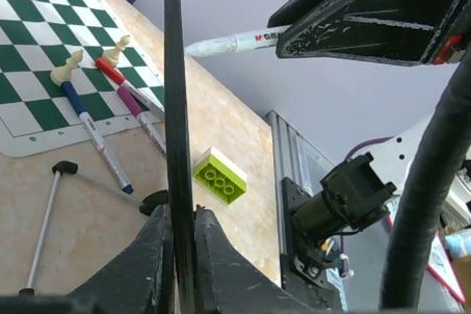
Operator: Give me the side offset to the white marker seen at 254,40, measured from the fingertips. Measure in millimetres.
Robot: 38 right
Operator: After going 200 millimetres forward, am I still short of the white marker seen at 254,40?
Robot: no
